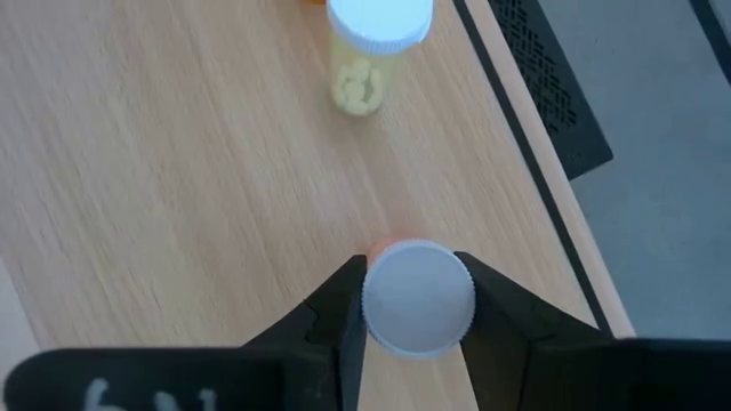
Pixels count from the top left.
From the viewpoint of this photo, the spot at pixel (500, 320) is 7.2 centimetres away.
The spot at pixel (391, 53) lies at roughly 9.5 centimetres from the camera.
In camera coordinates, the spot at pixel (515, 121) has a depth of 18.6 centimetres.
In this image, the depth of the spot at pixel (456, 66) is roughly 15.8 centimetres.
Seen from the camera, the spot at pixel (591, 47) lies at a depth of 119.5 centimetres.
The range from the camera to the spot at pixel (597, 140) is 52.0 centimetres.
